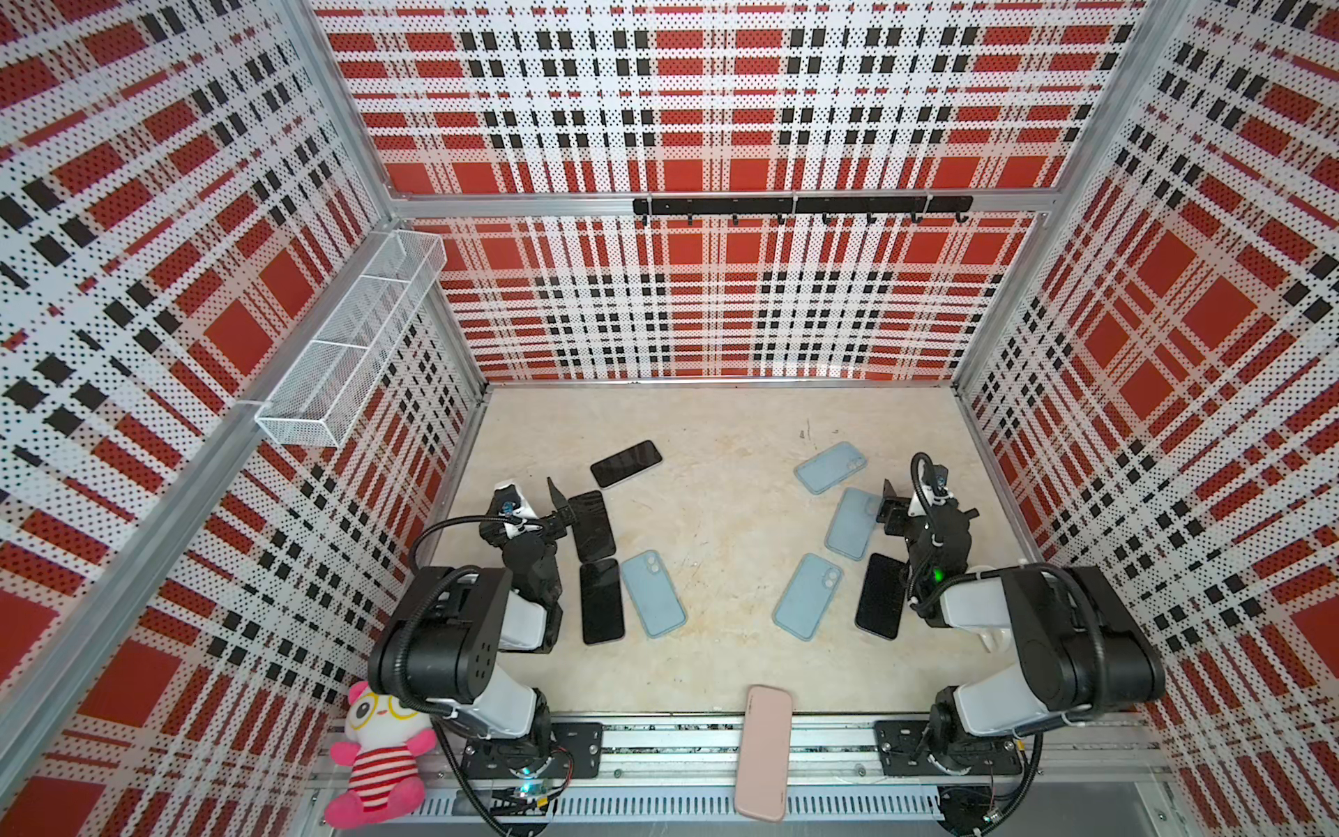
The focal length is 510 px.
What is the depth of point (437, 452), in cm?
111.0
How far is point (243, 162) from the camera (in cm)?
64.0
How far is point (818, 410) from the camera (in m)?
1.202
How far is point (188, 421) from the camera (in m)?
0.570
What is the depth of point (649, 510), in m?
1.013
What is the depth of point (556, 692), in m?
0.804
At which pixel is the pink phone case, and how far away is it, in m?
(763, 768), 0.718 m
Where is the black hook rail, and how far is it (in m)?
(678, 205), 0.895 m
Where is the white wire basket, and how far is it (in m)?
(307, 404), 0.687 m
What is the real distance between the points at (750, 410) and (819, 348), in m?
0.229
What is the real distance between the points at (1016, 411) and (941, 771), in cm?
70.6
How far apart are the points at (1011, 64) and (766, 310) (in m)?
0.564
